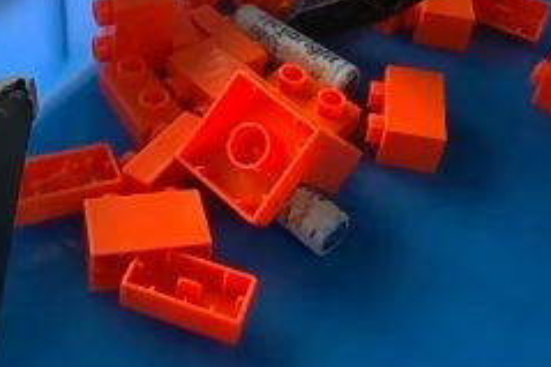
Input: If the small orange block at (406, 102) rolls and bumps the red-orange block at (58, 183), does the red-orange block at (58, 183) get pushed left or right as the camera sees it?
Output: Left.
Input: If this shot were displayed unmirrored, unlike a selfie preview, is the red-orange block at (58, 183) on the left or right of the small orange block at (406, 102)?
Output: Left.
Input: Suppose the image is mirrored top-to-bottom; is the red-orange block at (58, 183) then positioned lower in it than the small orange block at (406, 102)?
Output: No.
